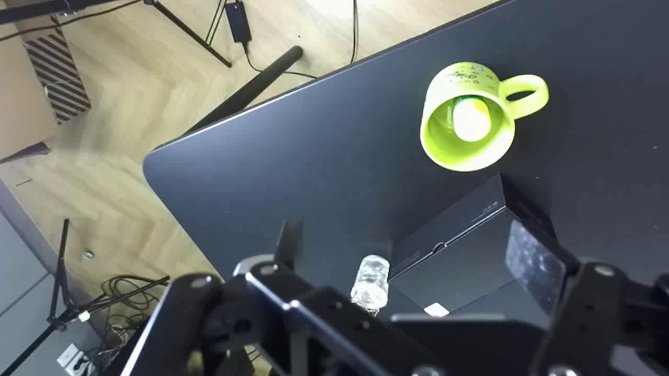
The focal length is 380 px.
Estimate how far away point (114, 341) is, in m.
2.639
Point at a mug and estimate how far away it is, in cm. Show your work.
Location: (462, 79)
Edge pixels: (471, 171), (492, 71)
Size in the image = sqrt((492 - 471)**2 + (171 - 71)**2) = 102 px
Physical size ~ 10.8 cm
Distance from the camera = focal length * physical size / size in the image = 380 * 10.8 / 102 = 40.2 cm
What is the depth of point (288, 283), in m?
0.108
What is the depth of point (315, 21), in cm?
118.2
